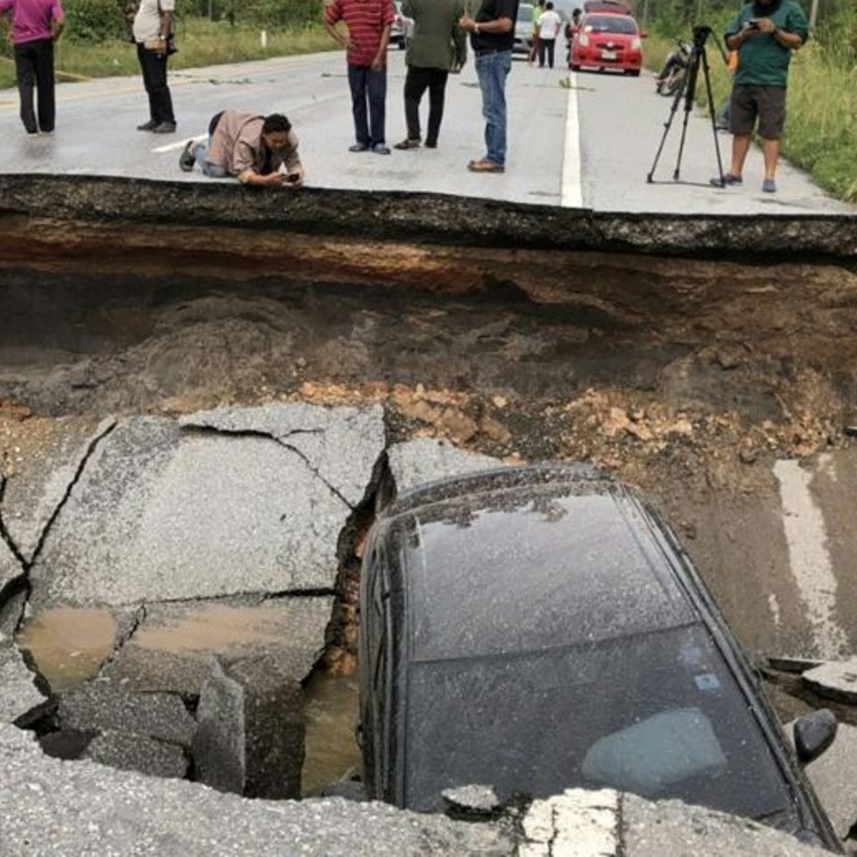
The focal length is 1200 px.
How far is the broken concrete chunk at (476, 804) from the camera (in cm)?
287.3
